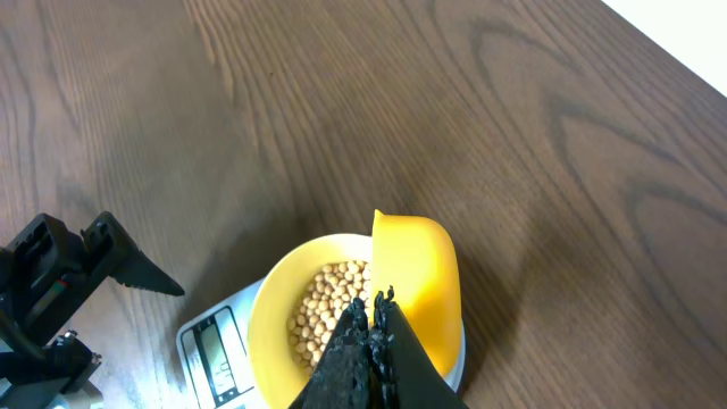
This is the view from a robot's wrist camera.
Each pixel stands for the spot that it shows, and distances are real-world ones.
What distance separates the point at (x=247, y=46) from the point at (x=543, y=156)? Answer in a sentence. That's roughly 33.6 centimeters.
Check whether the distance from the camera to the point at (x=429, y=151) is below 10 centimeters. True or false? False.
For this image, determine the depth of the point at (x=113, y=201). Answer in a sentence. Its depth is about 39.4 centimeters.
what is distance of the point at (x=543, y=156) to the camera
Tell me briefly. 30.9 centimeters.
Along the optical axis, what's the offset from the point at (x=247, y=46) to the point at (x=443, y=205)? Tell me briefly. Roughly -10.7 centimeters.
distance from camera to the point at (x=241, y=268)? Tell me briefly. Somewhere near 33.6 centimeters.
